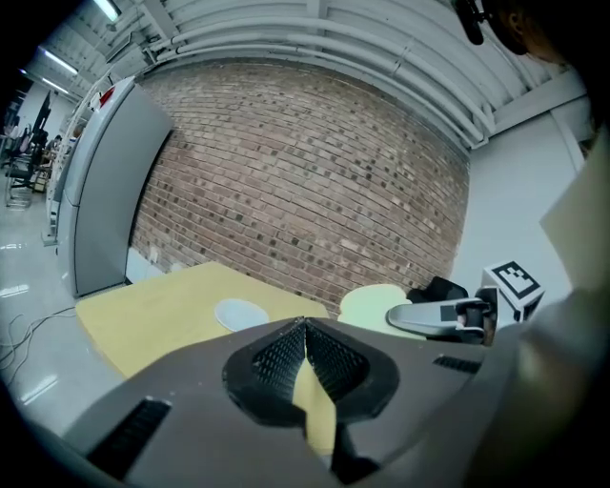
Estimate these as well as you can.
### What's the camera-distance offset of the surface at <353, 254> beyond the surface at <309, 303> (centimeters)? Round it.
23 centimetres

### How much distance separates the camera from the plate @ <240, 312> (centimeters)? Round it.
39 centimetres

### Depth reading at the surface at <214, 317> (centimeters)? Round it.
32 centimetres

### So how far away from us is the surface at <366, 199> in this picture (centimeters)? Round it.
89 centimetres

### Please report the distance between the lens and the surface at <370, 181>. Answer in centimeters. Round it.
89 centimetres

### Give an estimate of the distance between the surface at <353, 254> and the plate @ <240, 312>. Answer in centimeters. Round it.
74 centimetres

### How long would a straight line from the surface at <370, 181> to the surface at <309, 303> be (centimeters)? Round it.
86 centimetres

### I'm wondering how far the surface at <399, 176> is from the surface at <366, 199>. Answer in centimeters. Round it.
35 centimetres

